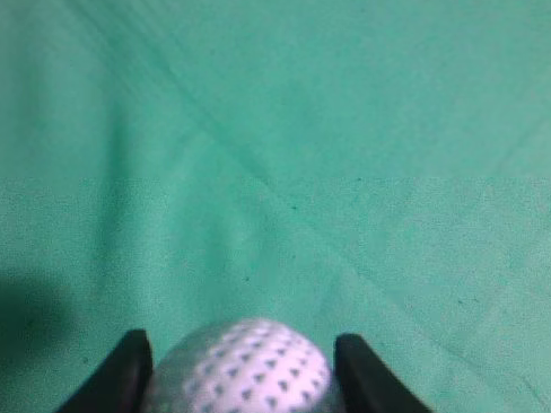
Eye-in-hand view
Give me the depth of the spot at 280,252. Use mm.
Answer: Roughly 233 mm from the viewpoint.
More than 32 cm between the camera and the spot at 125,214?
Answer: No
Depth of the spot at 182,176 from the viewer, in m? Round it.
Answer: It's 0.23 m away.
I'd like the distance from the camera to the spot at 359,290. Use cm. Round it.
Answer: Estimated at 24 cm.
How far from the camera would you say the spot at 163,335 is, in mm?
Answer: The depth is 222 mm.
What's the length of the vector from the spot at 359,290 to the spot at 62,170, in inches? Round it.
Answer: About 5 in, straight-line.
